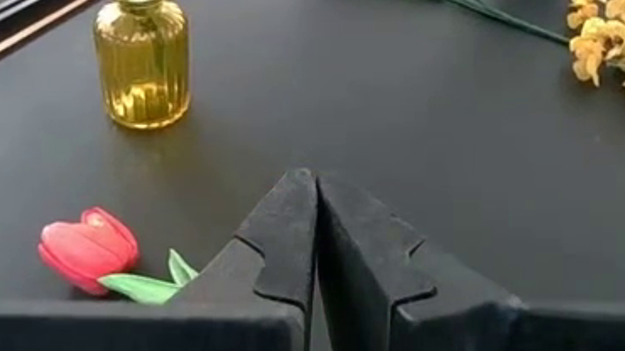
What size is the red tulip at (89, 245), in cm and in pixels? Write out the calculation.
Actual span ≈ 4.1 cm
Endpoints: (61, 274), (116, 219)
Span in the image = √((116 - 61)² + (274 - 219)²) = 78 px
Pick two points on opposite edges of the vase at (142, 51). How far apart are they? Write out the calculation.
Actual span ≈ 5.7 cm
Endpoints: (98, 57), (187, 47)
Span in the image = √((187 - 98)² + (57 - 47)²) = 90 px
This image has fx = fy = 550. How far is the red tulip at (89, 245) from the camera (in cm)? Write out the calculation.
Depth = focal length × actual span / span in the image = 550 × 4.1 / 78 = 28.9 cm
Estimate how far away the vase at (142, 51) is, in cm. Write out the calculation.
Depth = focal length × actual span / span in the image = 550 × 5.7 / 90 = 34.8 cm
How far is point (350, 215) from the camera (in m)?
0.083
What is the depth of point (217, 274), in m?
0.065
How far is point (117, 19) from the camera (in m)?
0.343
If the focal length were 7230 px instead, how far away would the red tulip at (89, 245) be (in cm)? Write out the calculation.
Depth = focal length × actual span / span in the image = 7230 × 4.1 / 78 = 380.0 cm
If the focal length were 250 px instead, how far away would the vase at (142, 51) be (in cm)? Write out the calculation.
Depth = focal length × actual span / span in the image = 250 × 5.7 / 90 = 15.8 cm
